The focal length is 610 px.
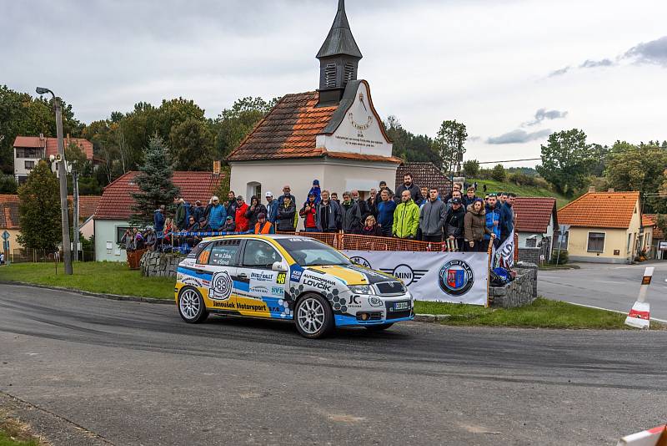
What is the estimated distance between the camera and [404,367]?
27.5ft

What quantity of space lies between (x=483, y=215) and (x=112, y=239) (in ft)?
132

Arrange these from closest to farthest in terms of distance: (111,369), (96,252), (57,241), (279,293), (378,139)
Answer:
(111,369), (279,293), (378,139), (96,252), (57,241)

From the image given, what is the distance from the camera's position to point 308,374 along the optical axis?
7.93 m

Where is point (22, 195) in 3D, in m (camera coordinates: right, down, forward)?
(-29.26, -2.63, 57.56)

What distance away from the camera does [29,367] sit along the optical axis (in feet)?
27.7

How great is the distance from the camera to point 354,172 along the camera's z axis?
20.8 m

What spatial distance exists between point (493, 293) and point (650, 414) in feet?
24.1

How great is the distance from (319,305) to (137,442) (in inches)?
200

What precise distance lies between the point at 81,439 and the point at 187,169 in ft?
226

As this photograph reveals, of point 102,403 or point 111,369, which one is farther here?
point 111,369

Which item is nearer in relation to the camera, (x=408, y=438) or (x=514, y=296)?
(x=408, y=438)

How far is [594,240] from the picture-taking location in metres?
52.8

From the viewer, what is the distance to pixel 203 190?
50.6 meters

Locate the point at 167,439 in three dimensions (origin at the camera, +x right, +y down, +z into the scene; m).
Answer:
(-1.50, 1.95, 5.50)

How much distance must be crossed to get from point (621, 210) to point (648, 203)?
69.0 ft

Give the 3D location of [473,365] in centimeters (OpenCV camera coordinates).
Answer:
(197, 199, 856)

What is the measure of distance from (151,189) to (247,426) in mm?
24984

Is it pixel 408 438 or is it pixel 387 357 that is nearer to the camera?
pixel 408 438

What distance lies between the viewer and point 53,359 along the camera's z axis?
8.96m

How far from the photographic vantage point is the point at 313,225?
56.1ft

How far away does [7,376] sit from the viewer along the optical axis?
795cm

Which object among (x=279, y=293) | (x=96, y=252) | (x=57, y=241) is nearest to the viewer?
(x=279, y=293)
